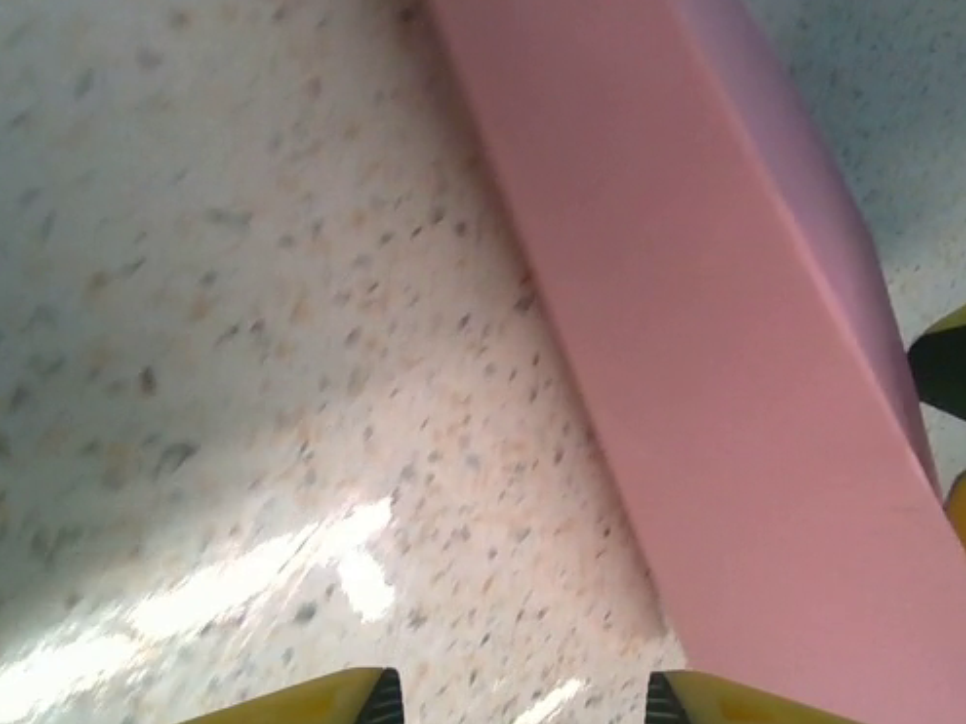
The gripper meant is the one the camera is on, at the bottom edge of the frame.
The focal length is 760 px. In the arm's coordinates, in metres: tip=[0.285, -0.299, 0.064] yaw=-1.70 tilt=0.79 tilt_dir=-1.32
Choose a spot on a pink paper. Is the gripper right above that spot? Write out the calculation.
Pink paper: pixel (697, 242)
Where the gripper would land: (316, 577)
Error right in the image ≈ 0.045 m
Error up in the image ≈ 0.056 m
Image right, in the arm's axes = (cos(yaw), sin(yaw)) = (cos(-1.70), sin(-1.70)) = (-0.129, -0.992)
Image up, in the arm's axes = (-sin(yaw), cos(yaw)) = (0.992, -0.129)
Move = error right × image right + error up × image up = 0.045 × (-0.129, -0.992) + 0.056 × (0.992, -0.129) = (0.050, -0.052) m
Goal = tip + move = (0.285, -0.299) + (0.050, -0.052) = (0.335, -0.351) m
Length of the move = √(0.050² + (-0.052)²) = 0.072 m
Lined up (within 0.02 m)? 0.072 ≥ 0.02, so no
